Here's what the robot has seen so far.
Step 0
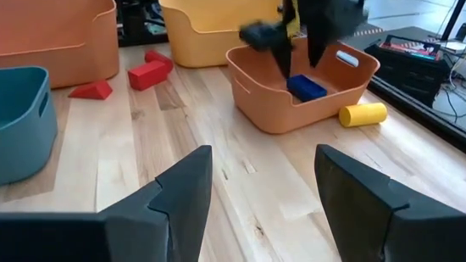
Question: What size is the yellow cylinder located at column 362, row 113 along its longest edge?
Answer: 71 mm.

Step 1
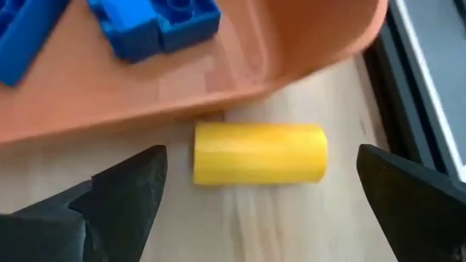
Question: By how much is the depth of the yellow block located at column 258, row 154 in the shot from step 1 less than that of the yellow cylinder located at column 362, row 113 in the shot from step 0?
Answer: 265 mm.

